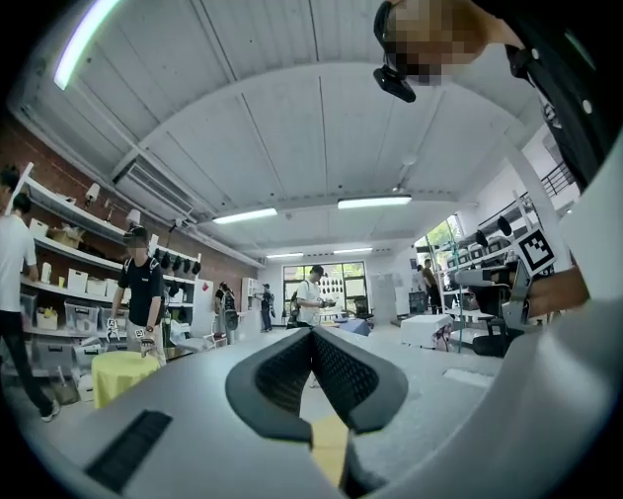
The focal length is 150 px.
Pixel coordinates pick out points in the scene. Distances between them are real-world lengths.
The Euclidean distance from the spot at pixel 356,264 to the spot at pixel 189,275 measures 5.30 meters.
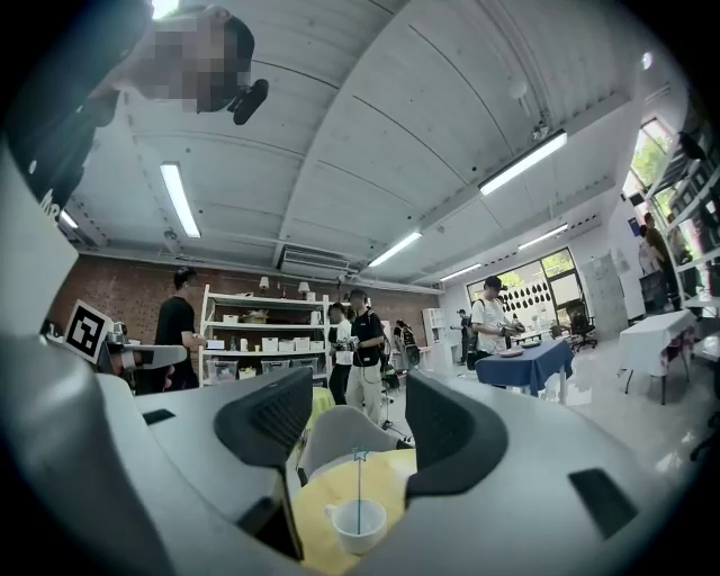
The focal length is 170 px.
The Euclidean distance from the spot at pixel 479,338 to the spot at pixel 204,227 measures 4.44 meters.
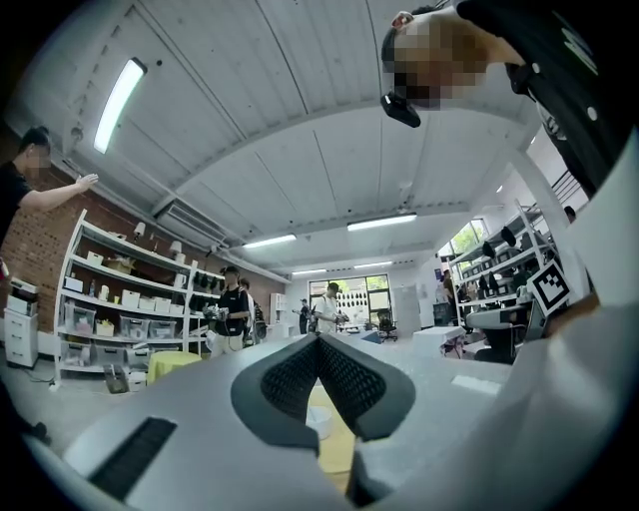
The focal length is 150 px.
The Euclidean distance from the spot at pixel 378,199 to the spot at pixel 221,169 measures 2.49 meters.
